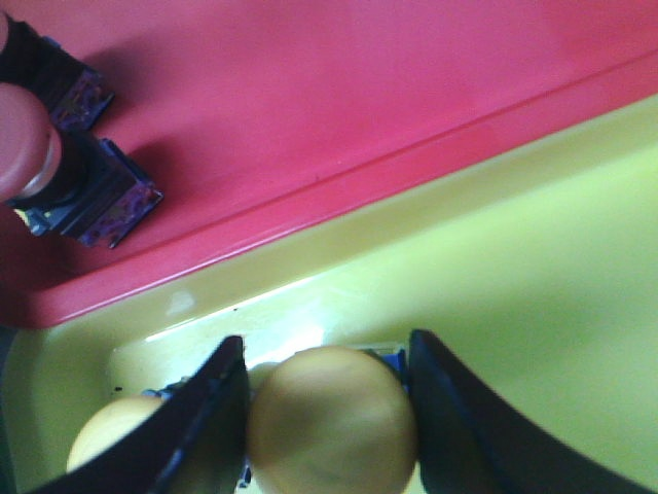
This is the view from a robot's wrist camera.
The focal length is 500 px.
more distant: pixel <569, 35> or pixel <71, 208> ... pixel <569, 35>
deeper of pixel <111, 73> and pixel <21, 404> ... pixel <111, 73>
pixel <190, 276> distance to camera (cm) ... 19.0
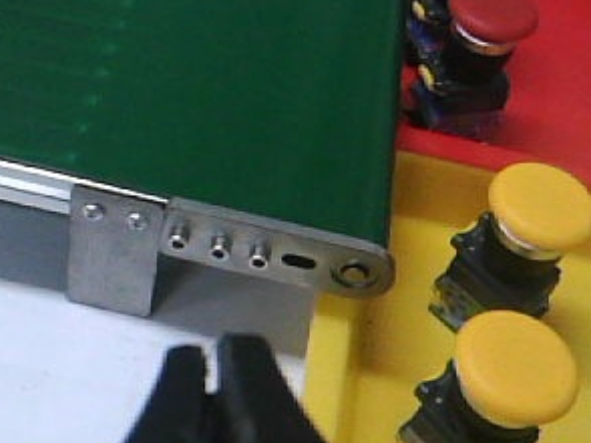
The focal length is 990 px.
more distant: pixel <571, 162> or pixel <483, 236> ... pixel <571, 162>
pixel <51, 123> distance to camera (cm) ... 34.4
